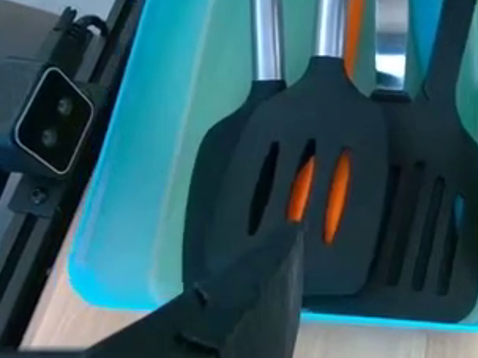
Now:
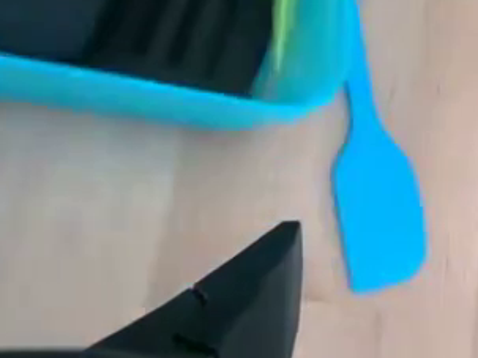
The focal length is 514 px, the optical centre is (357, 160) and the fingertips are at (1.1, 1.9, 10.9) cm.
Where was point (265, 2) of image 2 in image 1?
out of view
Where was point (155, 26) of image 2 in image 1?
[401, 260]
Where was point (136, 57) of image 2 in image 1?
[391, 286]
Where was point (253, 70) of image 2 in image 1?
[475, 291]
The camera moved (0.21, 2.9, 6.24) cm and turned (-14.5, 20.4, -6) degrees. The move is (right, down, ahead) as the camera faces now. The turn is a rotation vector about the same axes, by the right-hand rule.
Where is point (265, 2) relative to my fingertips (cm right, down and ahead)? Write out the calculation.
In image 1: out of view, so can't triangulate
Estimated depth ≈ 20.1 cm
Right of the camera = (x − centre x) × depth ÷ focal length = (265 − 357) × 20.1 ÷ 514 = -3.6 cm
Down from the camera = (y − centre y) × depth ÷ focal length = (2 − 160) × 20.1 ÷ 514 = -6.2 cm
From the fingertips = (right, down, depth) − fingertips = (-3.6, -6.2, 20.1) − (1.1, 1.9, 10.9) = (-4.7, -8.1, 9.2) cm
Would closing now pinch that exact spot? no
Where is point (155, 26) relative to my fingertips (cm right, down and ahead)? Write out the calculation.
In image 1: (401, 260)
Lens distortion: small
With the camera's turn undone = (401, 260) rotated by (14.5, -20.4, 6) degrees = (210, 123)
Disparity in y = 123 − 26 = 97 px
Pixels from centre = 123 − 160 = -37 px
Depth = (focal length × move down − pixels from centre × move ahead) ÷ disparity = (514 × 2.9 − (-37) × 6.24) ÷ 97 = (1490.6 − (-230.88)) ÷ 97 = 1721.48 ÷ 97 = 17.7 cm
Right of the camera = (x − centre x) × depth ÷ focal length = (155 − 357) × 17.7 ÷ 514 = -7.0 cm
Down from the camera = (y − centre y) × depth ÷ focal length = (26 − 160) × 17.7 ÷ 514 = -4.6 cm
From the fingertips = (right, down, depth) − fingertips = (-7.0, -4.6, 17.7) − (1.1, 1.9, 10.9) = (-8.1, -6.5, 6.8) cm
Would closing now pinch that exact spot? no
